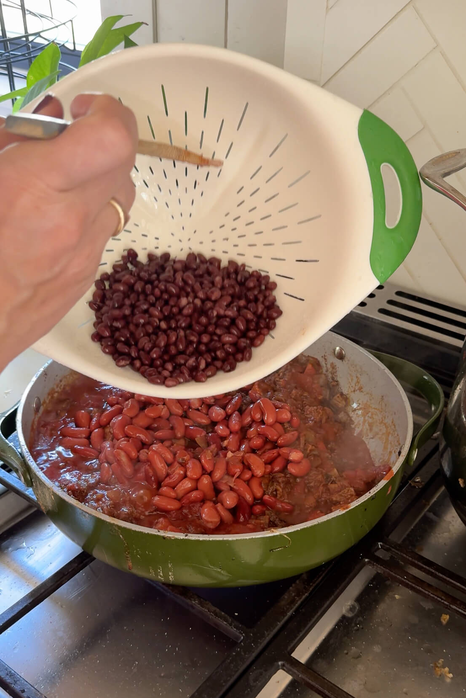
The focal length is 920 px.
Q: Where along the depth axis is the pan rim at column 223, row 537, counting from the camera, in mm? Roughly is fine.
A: 565 mm
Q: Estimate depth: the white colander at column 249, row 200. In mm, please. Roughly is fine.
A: 665 mm
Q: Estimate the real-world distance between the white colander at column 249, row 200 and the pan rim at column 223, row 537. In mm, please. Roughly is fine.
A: 246 mm
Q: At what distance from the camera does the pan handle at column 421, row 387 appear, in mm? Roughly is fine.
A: 702 mm
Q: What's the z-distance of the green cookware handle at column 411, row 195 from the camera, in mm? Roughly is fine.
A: 603 mm
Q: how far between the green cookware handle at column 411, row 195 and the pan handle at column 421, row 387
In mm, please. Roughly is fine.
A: 167 mm
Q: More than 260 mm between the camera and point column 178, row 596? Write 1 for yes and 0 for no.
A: 1
